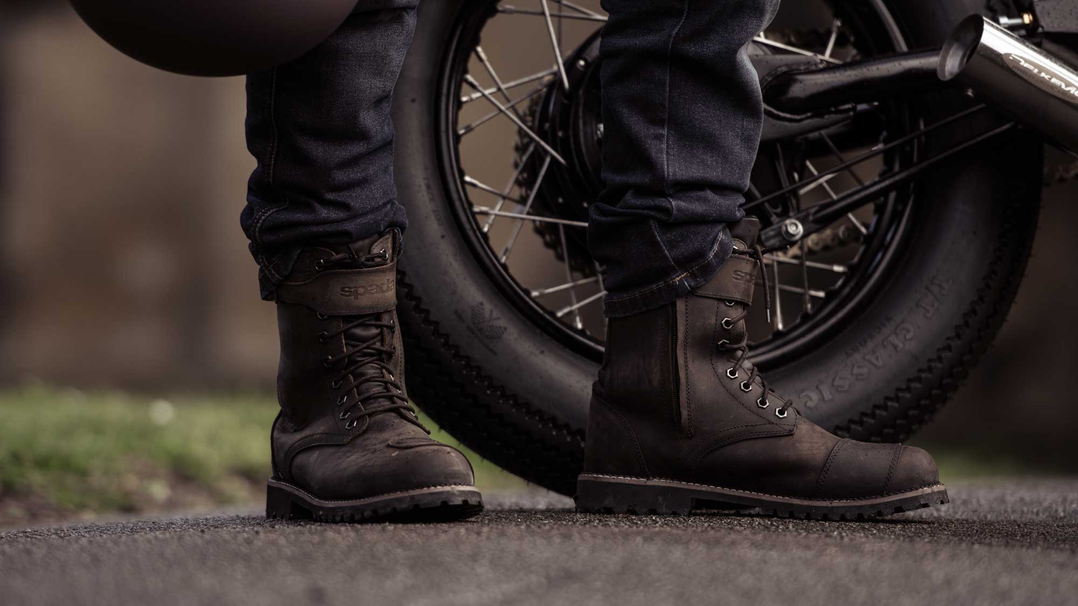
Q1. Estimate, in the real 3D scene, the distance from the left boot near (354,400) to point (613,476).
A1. About 22.8 cm apart.

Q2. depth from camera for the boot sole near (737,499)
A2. The depth is 132.2 cm.

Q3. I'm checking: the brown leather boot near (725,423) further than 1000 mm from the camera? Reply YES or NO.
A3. YES

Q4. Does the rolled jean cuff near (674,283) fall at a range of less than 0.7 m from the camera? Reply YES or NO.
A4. NO

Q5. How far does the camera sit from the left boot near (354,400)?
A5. It's about 131.2 cm away.

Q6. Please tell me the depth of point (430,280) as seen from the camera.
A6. The depth is 148.0 cm.

